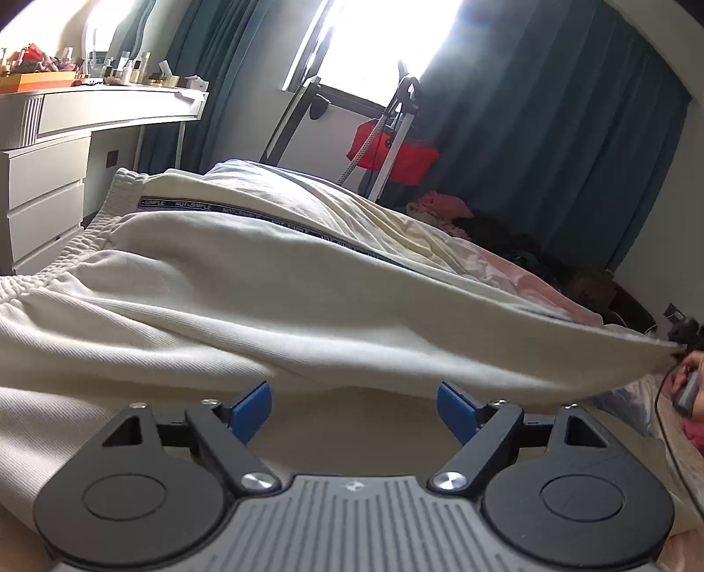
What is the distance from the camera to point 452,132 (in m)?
1.560

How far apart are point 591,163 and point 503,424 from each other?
2153mm

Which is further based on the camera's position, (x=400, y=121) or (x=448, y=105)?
(x=448, y=105)

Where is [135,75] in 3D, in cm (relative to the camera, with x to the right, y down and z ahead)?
(-99.0, -98.7, 104.3)

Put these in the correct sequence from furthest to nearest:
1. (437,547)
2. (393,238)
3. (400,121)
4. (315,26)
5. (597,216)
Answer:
(597,216), (315,26), (400,121), (393,238), (437,547)

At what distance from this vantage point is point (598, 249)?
1.781m

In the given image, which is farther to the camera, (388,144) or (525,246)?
(525,246)

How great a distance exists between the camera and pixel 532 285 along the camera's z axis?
0.696 m

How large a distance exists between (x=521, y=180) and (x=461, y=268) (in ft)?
4.482

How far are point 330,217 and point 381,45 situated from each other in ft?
5.405

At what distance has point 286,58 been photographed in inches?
59.48

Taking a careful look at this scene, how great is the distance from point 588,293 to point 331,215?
175.2 centimetres

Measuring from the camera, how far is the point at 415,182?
1.370m

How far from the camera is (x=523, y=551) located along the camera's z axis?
0.036 metres

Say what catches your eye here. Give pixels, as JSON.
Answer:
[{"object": "cream ribbed-knit trousers", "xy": [265, 299]}]

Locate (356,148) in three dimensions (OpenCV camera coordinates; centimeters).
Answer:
(1.8, -62.0, 140.0)

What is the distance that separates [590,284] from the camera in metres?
1.553

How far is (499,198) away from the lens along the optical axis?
1.702 meters
